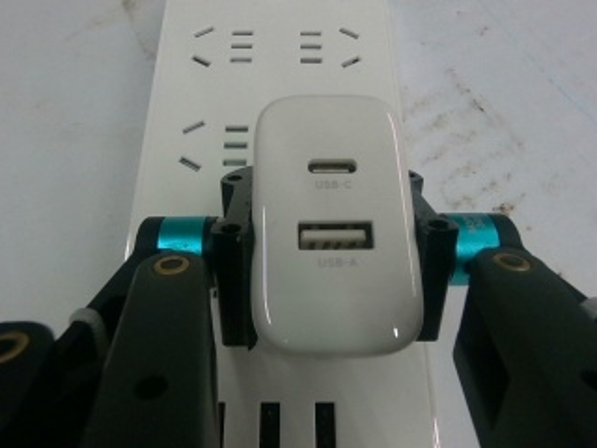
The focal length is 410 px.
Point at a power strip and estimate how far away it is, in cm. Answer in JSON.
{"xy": [250, 51], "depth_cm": 14.7}
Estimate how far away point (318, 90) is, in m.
0.141
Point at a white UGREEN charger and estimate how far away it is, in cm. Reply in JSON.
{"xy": [336, 297], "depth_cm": 8.5}
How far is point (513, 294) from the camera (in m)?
0.068
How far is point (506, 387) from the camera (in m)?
0.066
